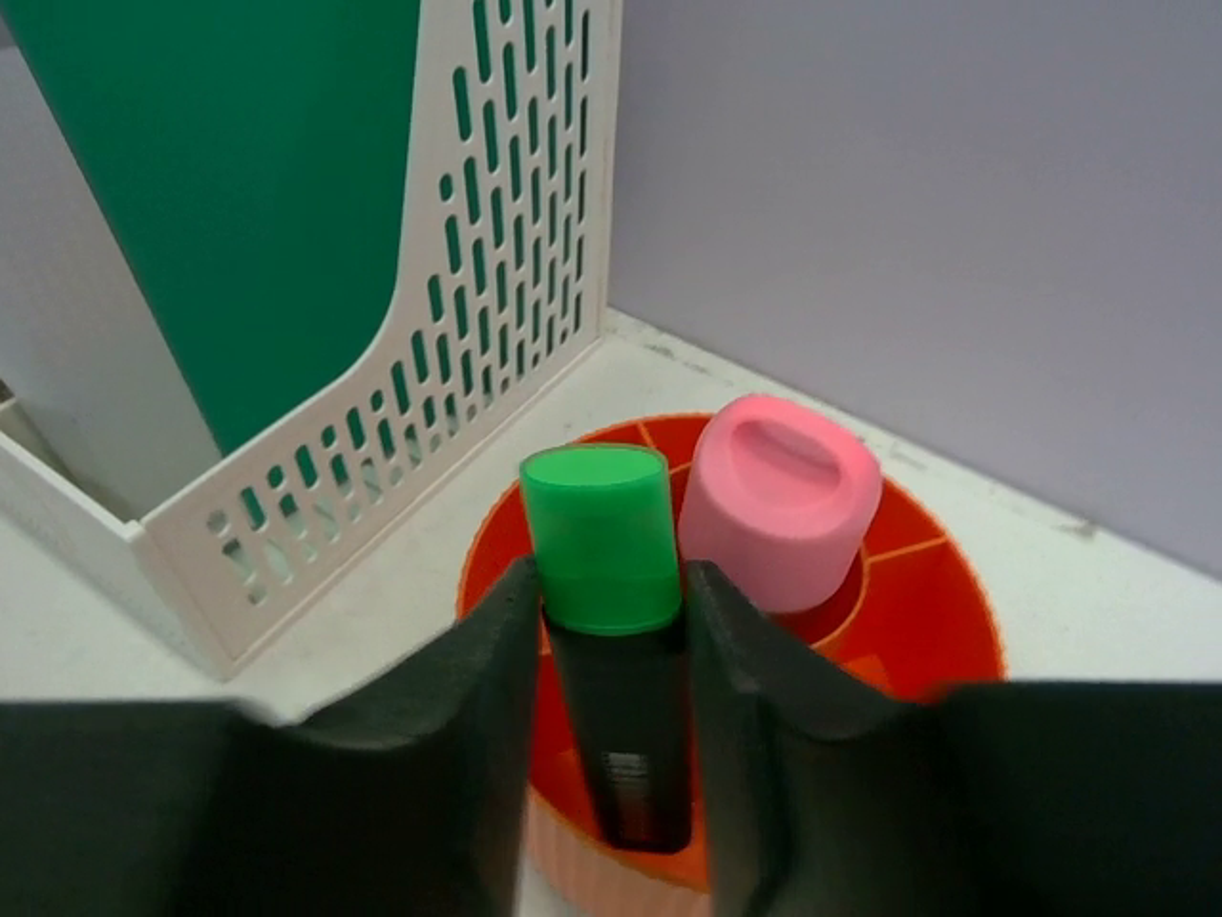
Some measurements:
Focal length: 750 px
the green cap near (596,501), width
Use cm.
approximately 2.5 cm

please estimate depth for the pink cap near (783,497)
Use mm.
approximately 154 mm

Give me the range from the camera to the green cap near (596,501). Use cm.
approximately 12.7 cm

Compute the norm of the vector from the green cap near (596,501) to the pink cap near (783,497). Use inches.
approximately 1.8 in

